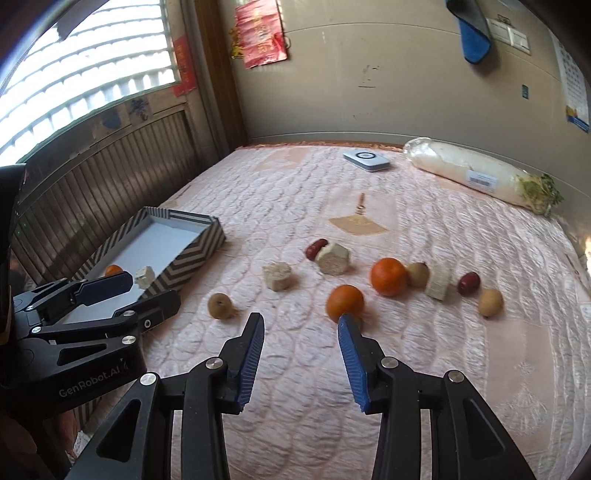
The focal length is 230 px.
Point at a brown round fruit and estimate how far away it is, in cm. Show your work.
Pixel: (219, 305)
Opposite edges: (213, 294), (226, 319)
Size in pixels = sqrt((226 - 213)**2 + (319 - 294)**2) = 28 px
Real size ~ 2.5 cm
Distance from the camera = focal length * real size / size in pixels = 230 * 2.5 / 28 = 20.5 cm
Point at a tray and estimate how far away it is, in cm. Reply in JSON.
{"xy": [192, 258], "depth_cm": 24.2}
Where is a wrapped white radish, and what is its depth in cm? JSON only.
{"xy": [472, 175], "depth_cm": 28.2}
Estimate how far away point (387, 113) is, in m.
0.564
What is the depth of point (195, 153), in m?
0.633
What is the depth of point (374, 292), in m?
0.201
